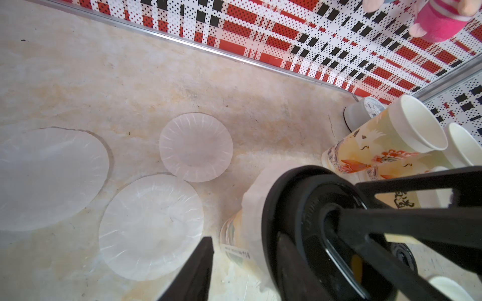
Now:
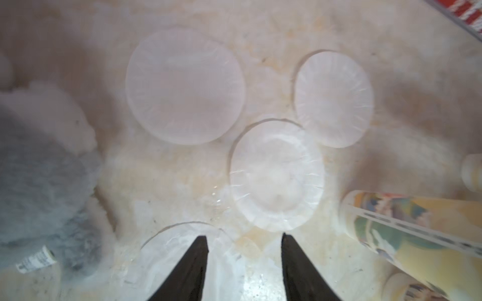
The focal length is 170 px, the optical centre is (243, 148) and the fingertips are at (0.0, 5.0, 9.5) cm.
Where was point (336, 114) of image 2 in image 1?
[204, 156]
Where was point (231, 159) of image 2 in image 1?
[100, 224]
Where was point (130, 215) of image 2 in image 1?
out of view
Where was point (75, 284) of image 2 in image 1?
out of view
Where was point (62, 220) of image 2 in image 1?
out of view
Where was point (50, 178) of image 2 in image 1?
out of view
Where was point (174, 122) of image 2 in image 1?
[30, 210]
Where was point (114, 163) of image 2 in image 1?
out of view
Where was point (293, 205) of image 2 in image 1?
[177, 245]
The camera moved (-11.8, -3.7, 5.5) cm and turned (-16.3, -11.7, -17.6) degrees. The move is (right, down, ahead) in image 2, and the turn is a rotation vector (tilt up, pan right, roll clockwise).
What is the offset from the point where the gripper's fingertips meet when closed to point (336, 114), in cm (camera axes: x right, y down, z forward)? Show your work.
Match in image 1: (204, 156)
Lens distortion: small
With the camera's turn undone = (204, 156) rotated by (16.3, 11.7, 17.6) degrees = (245, 101)
Disparity in x = 245 - 336 = -91 px
Pixels from centre = 245 - 243 = 2 px
Depth = (focal length * move right - pixels from centre * move ahead) / disparity = (170 * (-11.8) - 2 * 5.5) / (-91) = (-2006 - 11) / (-91) = -2017 / (-91) = 22.2 cm
Right of the camera ~ 12.1 cm
Down from the camera ~ -4.1 cm
From the fingertips = (right, down, depth) - fingertips = (12.1, -4.1, 22.2) - (0.0, 5.0, 9.5) = (12.1, -9.1, 12.7) cm
Between the fingers? no
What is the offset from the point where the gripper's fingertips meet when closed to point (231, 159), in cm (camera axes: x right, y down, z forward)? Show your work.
Match in image 1: (100, 224)
Lens distortion: small
With the camera's turn undone = (100, 224) rotated by (16.3, 11.7, 17.6) degrees = (149, 133)
Disparity in x = 149 - 231 = -82 px
Pixels from centre = 149 - 243 = -94 px
Depth = (focal length * move right - pixels from centre * move ahead) / disparity = (170 * (-11.8) - (-94) * 5.5) / (-82) = (-2006 - (-517)) / (-82) = -1489 / (-82) = 18.2 cm
Right of the camera = (x - centre x) * depth / focal length = (231 - 243) * 18.2 / 170 = -1.3 cm
Down from the camera = (y - centre y) * depth / focal length = (159 - 148) * 18.2 / 170 = 1.2 cm
From the fingertips = (right, down, depth) - fingertips = (-1.3, 1.2, 18.2) - (0.0, 5.0, 9.5) = (-1.3, -3.8, 8.7) cm
Between the fingers? no
